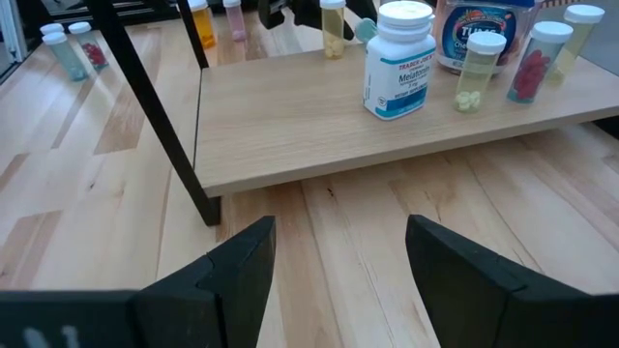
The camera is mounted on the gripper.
**How far to go forward till I'm level with the yellowish bottle at column 330, row 38?**
Looking down the gripper's axis, the fingertips are behind the yellowish bottle at column 330, row 38 by 28.6 cm.

**For alignment with the small white-capped bottle at column 400, row 48, what lateral step should the arm take?**
Compared with the fingertips, the small white-capped bottle at column 400, row 48 sits off to the side by 5.1 cm to the right.

**Quick one: in the hand's frame, is the yellowish bottle at column 330, row 38 up or down from the tool line, and how far?**
In the tool frame, the up-or-down offset from the tool line to the yellowish bottle at column 330, row 38 is 7.5 cm up.

**How much more must the gripper move forward for its fingers to be level with the small white-capped bottle at column 400, row 48?**
Along the gripper's pointing direction, the small white-capped bottle at column 400, row 48 lies ahead of the fingertips by 15.7 cm.

**What vertical offset, in the gripper frame, lies between the small white-capped bottle at column 400, row 48 and the gripper's approach axis?**
To line the gripper up with the small white-capped bottle at column 400, row 48 in its own frame, it must move 6.1 cm up.

